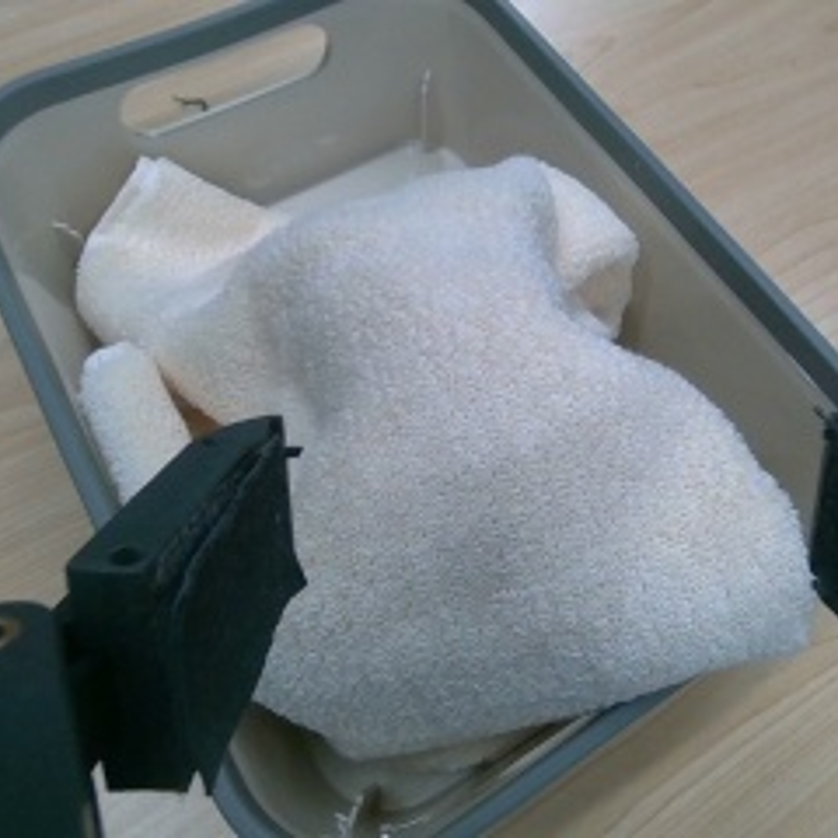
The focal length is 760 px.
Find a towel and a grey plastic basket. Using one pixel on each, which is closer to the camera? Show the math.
Towel: at (549, 542), depth ≈ 14.7 cm
Grey plastic basket: at (434, 78), depth ≈ 31.8 cm
Comparison: 14.7 < 31.8
Closer: towel
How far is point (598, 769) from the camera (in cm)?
24.6
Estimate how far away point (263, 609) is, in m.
0.090
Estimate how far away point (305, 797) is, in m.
0.196
